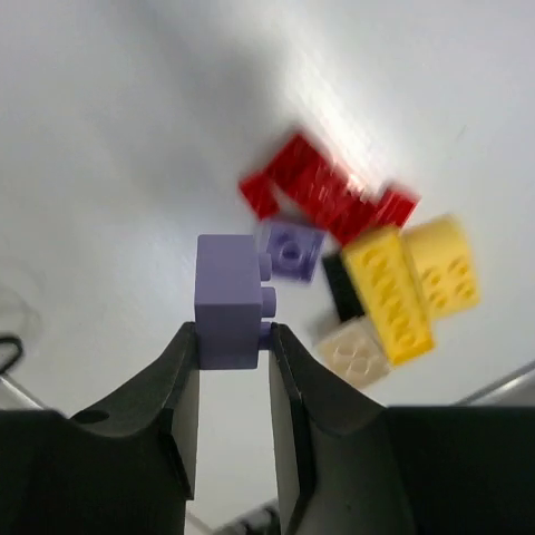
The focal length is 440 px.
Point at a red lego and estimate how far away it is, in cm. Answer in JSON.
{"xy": [255, 188], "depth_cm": 23.8}
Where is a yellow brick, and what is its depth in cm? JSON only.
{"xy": [375, 261], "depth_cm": 24.6}
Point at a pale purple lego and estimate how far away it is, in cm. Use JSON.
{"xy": [231, 298], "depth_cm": 12.8}
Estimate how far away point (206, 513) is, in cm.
36.5
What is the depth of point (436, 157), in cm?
23.8
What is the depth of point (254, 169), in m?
0.243
